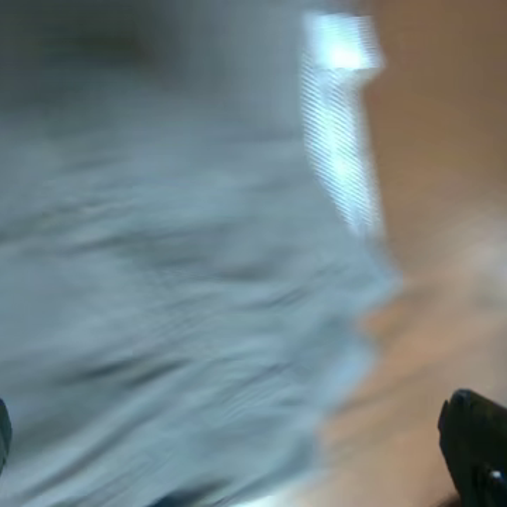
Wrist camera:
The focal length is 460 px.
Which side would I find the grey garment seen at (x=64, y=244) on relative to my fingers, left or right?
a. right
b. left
b. left

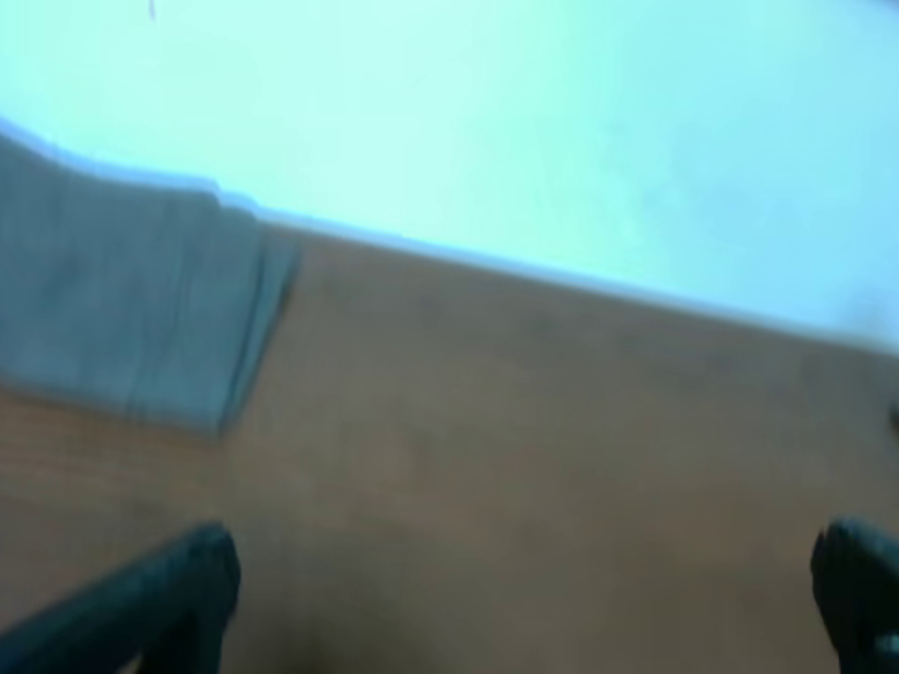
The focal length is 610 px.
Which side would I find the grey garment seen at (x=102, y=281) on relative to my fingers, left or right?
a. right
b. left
b. left

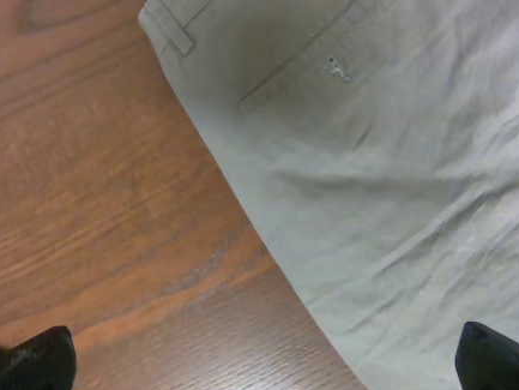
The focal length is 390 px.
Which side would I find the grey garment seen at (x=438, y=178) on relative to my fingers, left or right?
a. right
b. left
a. right

